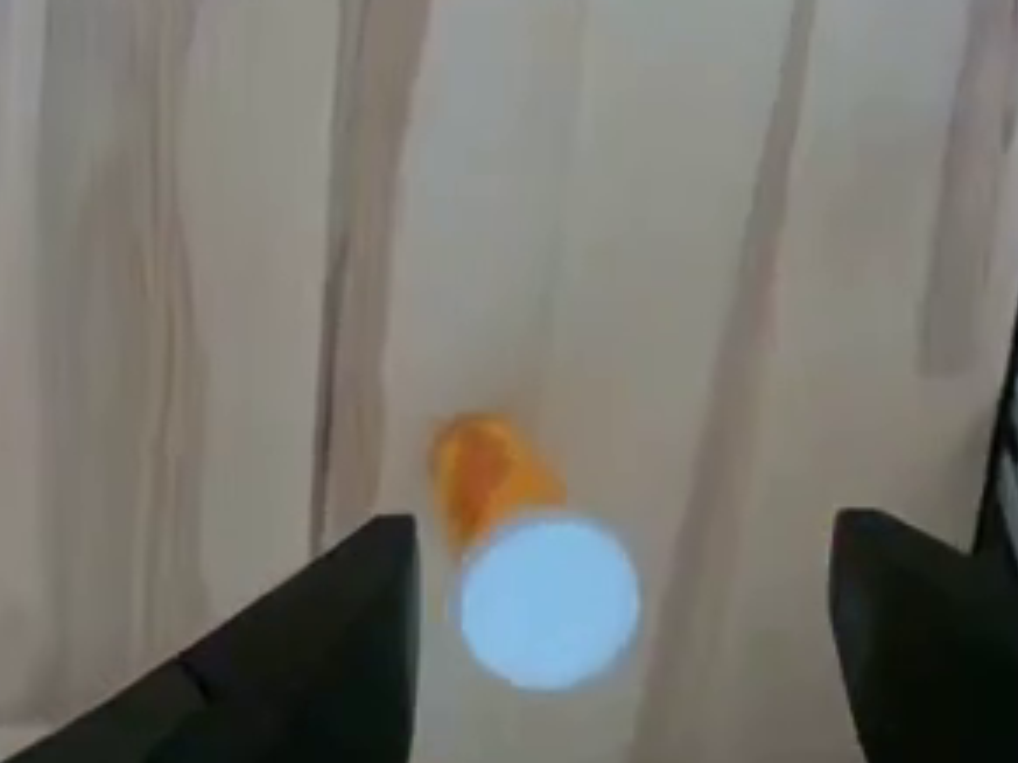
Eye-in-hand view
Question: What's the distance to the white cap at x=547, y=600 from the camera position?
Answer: ~16.7 centimeters.

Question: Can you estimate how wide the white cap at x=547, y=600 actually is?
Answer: ~2.7 centimeters.

